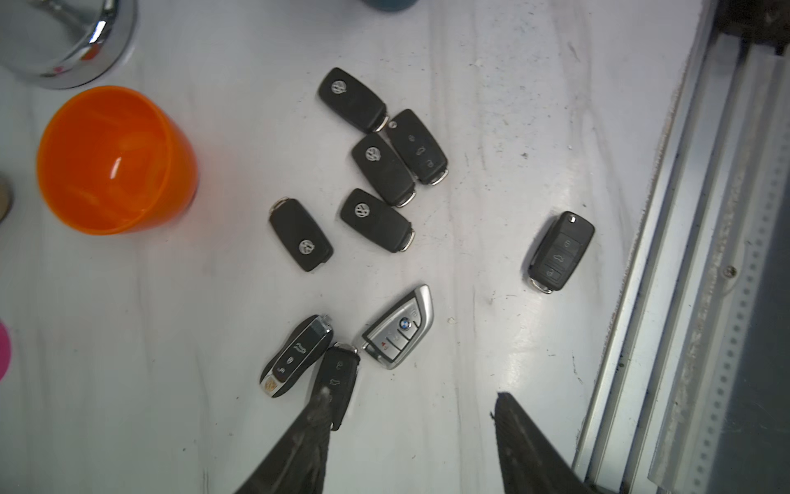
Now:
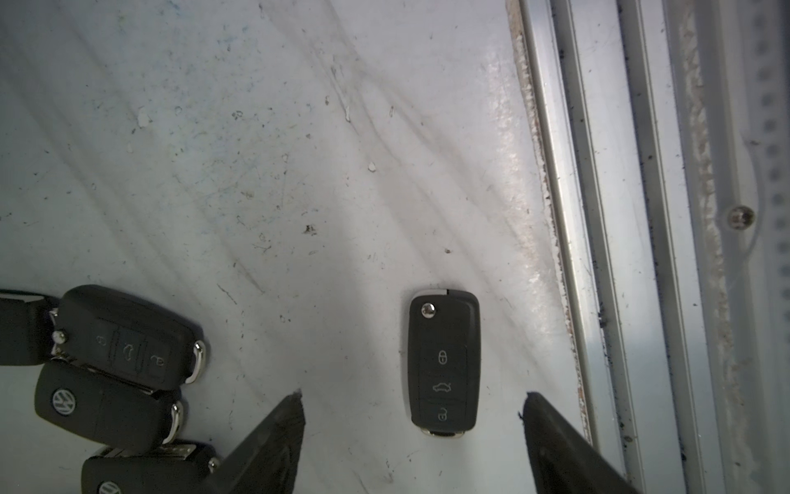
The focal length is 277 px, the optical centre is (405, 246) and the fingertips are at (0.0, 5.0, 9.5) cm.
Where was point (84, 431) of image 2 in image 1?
[372, 173]
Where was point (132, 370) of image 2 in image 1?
[415, 160]
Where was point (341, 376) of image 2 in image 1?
[497, 232]
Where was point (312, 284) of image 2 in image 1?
[510, 180]
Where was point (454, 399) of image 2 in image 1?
[561, 267]
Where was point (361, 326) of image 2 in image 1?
[523, 214]
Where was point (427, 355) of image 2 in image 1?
[560, 239]
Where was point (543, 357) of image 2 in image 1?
[603, 284]
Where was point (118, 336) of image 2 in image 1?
[420, 140]
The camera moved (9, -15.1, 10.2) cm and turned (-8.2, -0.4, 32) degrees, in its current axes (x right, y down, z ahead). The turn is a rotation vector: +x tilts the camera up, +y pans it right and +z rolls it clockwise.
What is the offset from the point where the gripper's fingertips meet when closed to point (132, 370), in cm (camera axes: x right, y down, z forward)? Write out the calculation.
Same point in image 1: (415, 160)
Lens distortion: small
Corrected for the turn = (415, 160) rotated by (8.2, 0.4, -32) degrees = (357, 124)
Shift in y = 124 - 370 = -246 px
Pixels from centre = 124 - 246 = -122 px
Depth = (focal length * move down - pixels from centre * move ahead) / shift = (277 * (-15.1) - (-122) * 10.2) / (-246) = (-4182.7 - (-1244.4)) / (-246) = -2938.3 / (-246) = 11.9 cm
Right of the camera: about -11.8 cm
Down from the camera: about 5.0 cm
Offset = (right, down, depth) - fingertips = (-11.8, 5.0, 11.9) - (0.0, 5.0, 9.5) = (-11.8, 0.0, 2.4) cm
Between the fingers? no
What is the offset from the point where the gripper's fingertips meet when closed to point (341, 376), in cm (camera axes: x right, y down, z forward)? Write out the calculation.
Same point in image 1: (497, 232)
Lens distortion: small
Corrected for the turn = (497, 232) rotated by (8.2, 0.4, -32) degrees = (469, 144)
Shift in y = 144 - 376 = -232 px
Pixels from centre = 144 - 246 = -102 px
Depth = (focal length * move down - pixels from centre * move ahead) / shift = (277 * (-15.1) - (-102) * 10.2) / (-232) = (-4182.7 - (-1040.4)) / (-232) = -3142.3 / (-232) = 13.5 cm
Right of the camera: about -3.2 cm
Down from the camera: about 5.9 cm
Offset = (right, down, depth) - fingertips = (-3.2, 5.9, 13.5) - (0.0, 5.0, 9.5) = (-3.2, 0.9, 4.0) cm
Between the fingers? no
